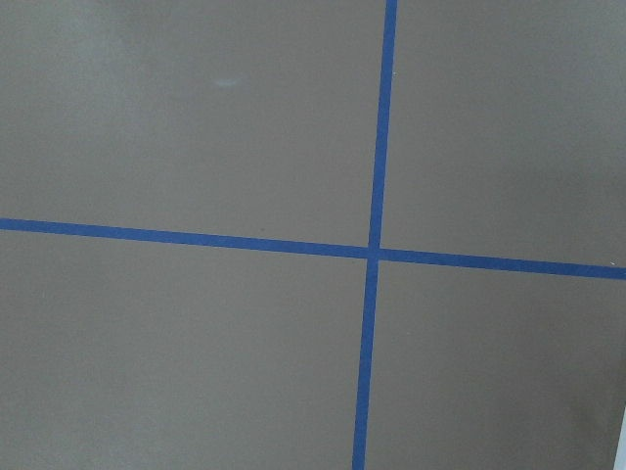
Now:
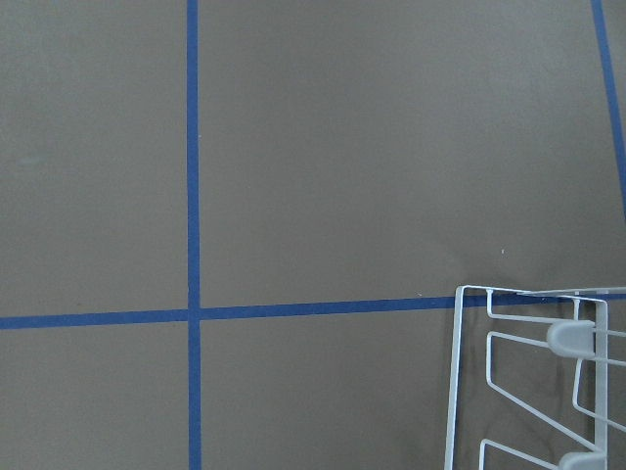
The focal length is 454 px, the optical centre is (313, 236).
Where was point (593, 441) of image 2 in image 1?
out of view
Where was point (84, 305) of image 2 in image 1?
[268, 230]
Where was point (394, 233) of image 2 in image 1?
[592, 195]
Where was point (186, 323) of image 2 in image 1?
[365, 261]
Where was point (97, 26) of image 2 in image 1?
out of view
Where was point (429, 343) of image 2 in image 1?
[617, 314]
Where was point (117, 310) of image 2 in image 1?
[299, 240]
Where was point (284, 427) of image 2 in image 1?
[454, 377]
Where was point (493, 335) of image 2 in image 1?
out of view
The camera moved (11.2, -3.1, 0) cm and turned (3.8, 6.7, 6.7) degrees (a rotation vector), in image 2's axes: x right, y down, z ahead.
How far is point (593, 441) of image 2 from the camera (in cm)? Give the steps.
In image 1: out of view, so can't triangulate
Depth ≈ 39.2 cm
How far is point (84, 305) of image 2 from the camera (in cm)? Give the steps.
In image 1: (268, 230)
Lens distortion: small
Without the rotation = (268, 230) rotated by (-3.8, -6.7, -6.7) degrees = (215, 269)
Disparity in x = 215 − 84 = 131 px
Pixels from centre = 215 − 313 = -98 px
Depth = (focal length × move right − pixels from centre × move ahead) / disparity = (454 × 11.2 − (-98) × 0) / 131 = (5084.8 − 0) / 131 = 5084.8 / 131 = 38.8 cm
